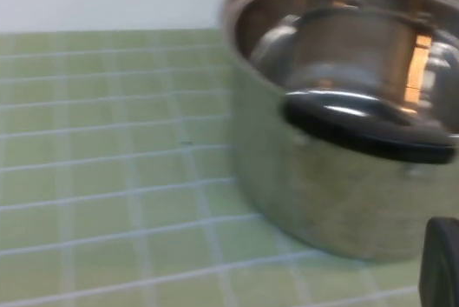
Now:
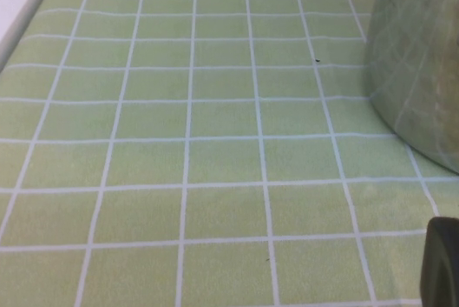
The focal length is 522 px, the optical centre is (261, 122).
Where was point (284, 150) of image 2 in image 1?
[160, 243]
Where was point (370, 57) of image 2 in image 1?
[233, 143]
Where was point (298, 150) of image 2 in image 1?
[175, 242]
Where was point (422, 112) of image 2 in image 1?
[280, 197]
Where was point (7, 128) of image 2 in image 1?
out of view
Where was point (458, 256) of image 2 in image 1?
on the gripper
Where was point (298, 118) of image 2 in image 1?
[172, 207]
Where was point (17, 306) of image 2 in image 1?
out of view
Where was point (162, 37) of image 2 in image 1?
[28, 133]
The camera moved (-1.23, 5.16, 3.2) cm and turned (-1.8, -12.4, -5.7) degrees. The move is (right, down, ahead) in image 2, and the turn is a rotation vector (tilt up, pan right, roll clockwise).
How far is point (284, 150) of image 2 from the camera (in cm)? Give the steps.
Match in image 1: (160, 243)
Lens distortion: small
Corrected for the turn = (160, 243) rotated by (1.8, 12.4, 5.7) degrees = (264, 219)
Disparity in y = 219 − 150 = 69 px
Pixels from centre = 219 − 122 = 97 px
Depth = (focal length × move down − pixels from centre × move ahead) / disparity = (522 × 5.16 − 97 × 3.2) / 69 = (2693.52 − 310.4) / 69 = 2383.12 / 69 = 34.5 cm
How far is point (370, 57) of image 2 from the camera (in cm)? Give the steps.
Match in image 1: (233, 143)
Lens distortion: small
Corrected for the turn = (233, 143) rotated by (1.8, 12.4, 5.7) degrees = (345, 129)
Disparity in y = 129 − 57 = 72 px
Pixels from centre = 129 − 122 = 7 px
Depth = (focal length × move down − pixels from centre × move ahead) / disparity = (522 × 5.16 − 7 × 3.2) / 72 = (2693.52 − 22.4) / 72 = 2671.12 / 72 = 37.1 cm
